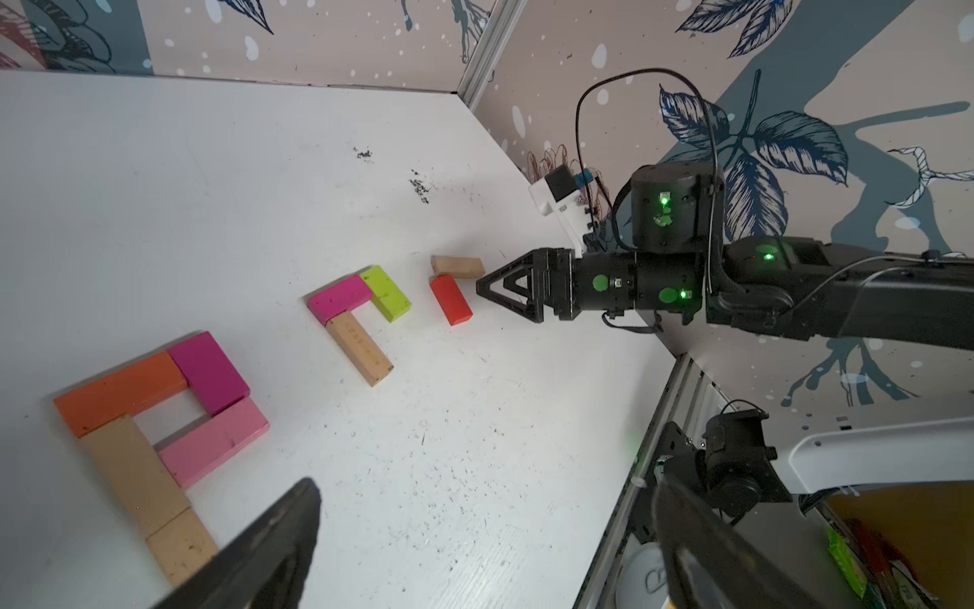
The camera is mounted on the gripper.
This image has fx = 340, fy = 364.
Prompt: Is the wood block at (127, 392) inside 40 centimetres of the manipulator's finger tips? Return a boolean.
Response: true

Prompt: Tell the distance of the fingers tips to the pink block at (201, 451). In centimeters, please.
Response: 25.5 centimetres

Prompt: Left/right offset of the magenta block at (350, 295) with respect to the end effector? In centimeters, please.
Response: left: 14.4 centimetres

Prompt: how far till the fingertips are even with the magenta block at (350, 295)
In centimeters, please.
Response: 26.5 centimetres

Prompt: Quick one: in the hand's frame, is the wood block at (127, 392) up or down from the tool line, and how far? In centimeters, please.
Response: down: 7.5 centimetres

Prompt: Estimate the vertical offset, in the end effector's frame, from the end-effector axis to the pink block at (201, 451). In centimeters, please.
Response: down: 11.2 centimetres

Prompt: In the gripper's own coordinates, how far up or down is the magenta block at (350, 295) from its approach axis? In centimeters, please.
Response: down: 7.4 centimetres

